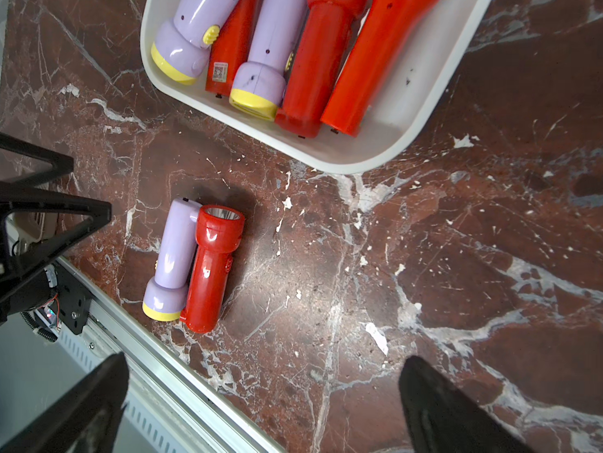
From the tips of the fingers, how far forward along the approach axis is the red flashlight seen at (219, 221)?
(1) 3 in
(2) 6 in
(2)
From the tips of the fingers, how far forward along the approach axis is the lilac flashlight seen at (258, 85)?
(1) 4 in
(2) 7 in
(2)
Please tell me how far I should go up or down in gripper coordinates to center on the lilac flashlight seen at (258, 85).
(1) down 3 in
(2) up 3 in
(2)
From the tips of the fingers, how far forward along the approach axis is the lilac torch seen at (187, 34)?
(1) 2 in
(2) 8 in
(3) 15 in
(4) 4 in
(2)
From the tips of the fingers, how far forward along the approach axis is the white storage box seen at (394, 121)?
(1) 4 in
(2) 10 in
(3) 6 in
(3)
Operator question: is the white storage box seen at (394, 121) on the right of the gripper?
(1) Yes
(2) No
(1)
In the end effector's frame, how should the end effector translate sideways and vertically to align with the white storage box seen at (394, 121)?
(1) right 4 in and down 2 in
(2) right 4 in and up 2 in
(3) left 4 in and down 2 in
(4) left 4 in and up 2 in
(2)
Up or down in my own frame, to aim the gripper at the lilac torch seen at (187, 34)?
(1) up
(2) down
(1)
